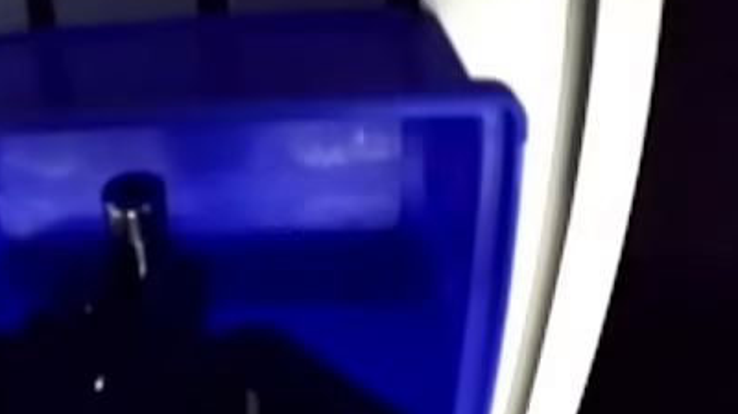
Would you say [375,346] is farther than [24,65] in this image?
Yes

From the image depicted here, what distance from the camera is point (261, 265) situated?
0.210 m

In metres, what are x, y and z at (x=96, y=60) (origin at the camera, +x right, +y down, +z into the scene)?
(-0.059, -0.032, 0.143)

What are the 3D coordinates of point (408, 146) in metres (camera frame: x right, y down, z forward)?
(0.011, -0.017, 0.197)

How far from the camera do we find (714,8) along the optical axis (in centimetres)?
101.4

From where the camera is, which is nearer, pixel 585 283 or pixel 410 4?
pixel 410 4

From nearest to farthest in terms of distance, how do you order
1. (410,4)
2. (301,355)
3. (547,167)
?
(301,355) → (410,4) → (547,167)

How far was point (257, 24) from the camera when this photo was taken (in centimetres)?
16.5

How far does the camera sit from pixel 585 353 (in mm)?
239

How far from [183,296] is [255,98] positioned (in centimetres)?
5.2

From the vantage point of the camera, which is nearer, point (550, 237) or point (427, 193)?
point (427, 193)

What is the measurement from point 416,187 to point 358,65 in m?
0.074

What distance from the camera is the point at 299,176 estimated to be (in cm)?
19.9

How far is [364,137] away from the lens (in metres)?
0.195

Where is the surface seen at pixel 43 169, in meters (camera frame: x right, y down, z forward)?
(-0.097, -0.011, 0.196)

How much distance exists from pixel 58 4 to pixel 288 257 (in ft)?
0.326

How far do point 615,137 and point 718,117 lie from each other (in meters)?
1.057

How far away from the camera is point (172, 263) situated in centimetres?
16.0

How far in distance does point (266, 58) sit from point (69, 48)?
0.053 meters

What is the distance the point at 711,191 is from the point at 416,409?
116.6cm

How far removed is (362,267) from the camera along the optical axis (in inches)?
8.27

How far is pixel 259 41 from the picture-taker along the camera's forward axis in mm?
149

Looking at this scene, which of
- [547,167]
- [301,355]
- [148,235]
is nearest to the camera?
[301,355]
